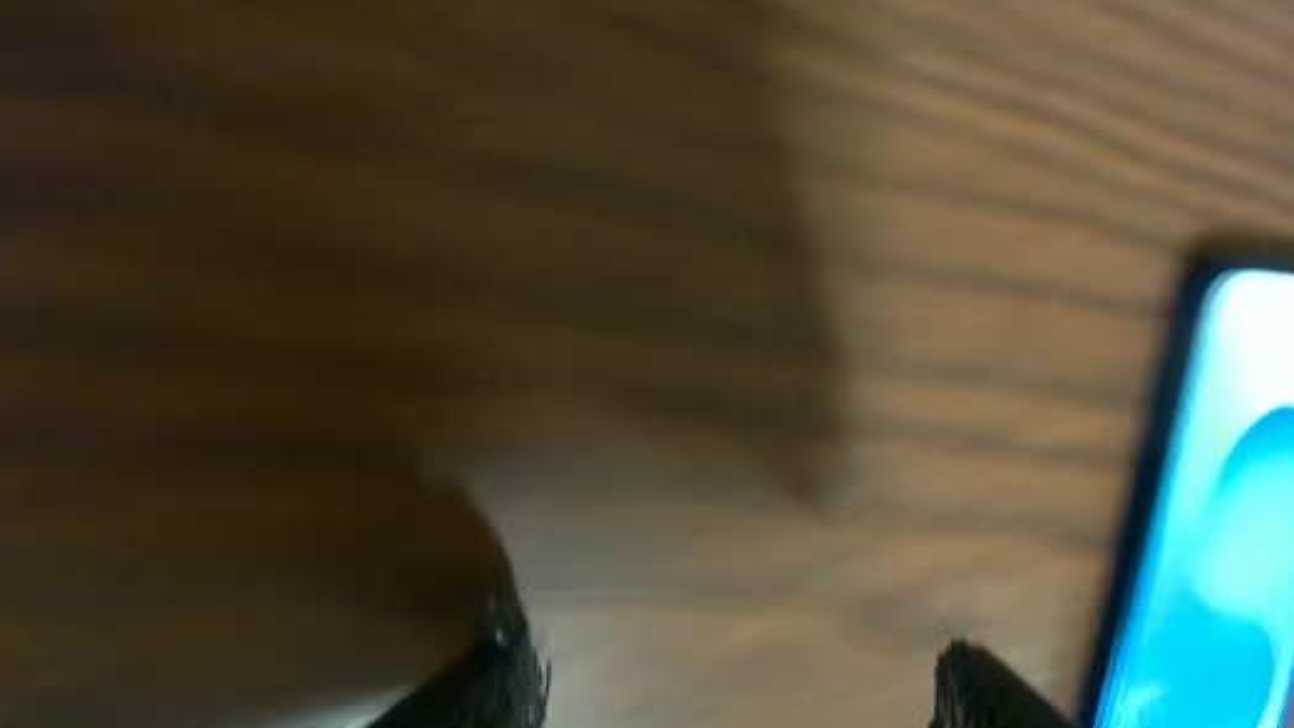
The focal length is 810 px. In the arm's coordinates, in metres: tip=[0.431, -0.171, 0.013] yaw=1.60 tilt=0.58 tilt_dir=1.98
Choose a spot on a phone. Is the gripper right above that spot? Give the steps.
Phone: pixel (1287, 331)
Going straight down, the gripper lands at: (660, 615)
Offset right in the image ~ 0.132 m
Offset up in the image ~ 0.030 m
Image right, in the arm's axes = (cos(yaw), sin(yaw)) = (cos(1.60), sin(1.60)) = (-0.029, 1.000)
Image up, in the arm's axes = (-sin(yaw), cos(yaw)) = (-1.000, -0.029)
Move = offset right * image right + offset up * image up = 0.132 * (-0.029, 1.000) + 0.030 * (-1.000, -0.029) = (-0.034, 0.131) m
Goal = tip + move = (0.431, -0.171) + (-0.034, 0.131) = (0.397, -0.040) m
Length of the move = sqrt((-0.034)**2 + 0.131**2) = 0.135 m
Lined up (within 0.02 m)? 0.135 >= 0.02, so no
